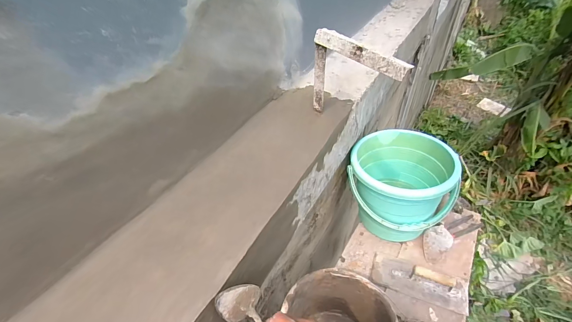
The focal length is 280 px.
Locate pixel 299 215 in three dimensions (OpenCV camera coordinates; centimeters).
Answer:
(3.0, 12.3, 63.3)

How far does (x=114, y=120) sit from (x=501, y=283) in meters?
2.776

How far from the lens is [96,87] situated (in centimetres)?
36.0

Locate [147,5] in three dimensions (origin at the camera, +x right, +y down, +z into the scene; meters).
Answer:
(-0.185, -0.207, 0.377)

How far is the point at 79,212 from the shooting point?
0.406m

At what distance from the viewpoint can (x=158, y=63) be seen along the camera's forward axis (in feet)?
1.368

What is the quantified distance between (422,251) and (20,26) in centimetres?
102.3

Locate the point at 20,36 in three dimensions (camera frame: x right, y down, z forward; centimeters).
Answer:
(-26.6, -12.5, 28.2)

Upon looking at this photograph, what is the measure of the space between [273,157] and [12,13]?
416 mm

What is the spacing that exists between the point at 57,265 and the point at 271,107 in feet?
1.639

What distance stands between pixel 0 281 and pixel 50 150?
173 millimetres

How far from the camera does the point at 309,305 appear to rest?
0.758 metres

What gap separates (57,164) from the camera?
0.357 meters

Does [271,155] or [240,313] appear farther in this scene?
[271,155]

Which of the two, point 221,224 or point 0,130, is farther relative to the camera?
point 221,224

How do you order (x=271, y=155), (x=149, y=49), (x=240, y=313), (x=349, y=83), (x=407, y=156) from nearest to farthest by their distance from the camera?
(x=149, y=49), (x=240, y=313), (x=271, y=155), (x=349, y=83), (x=407, y=156)

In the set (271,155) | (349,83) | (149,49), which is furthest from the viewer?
(349,83)

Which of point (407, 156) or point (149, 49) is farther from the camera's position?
point (407, 156)

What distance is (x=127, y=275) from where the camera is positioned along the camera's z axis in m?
0.409

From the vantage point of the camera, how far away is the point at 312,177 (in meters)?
0.618

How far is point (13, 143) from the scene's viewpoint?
0.308 metres

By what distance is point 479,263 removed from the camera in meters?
1.965

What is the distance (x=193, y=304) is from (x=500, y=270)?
269.1cm
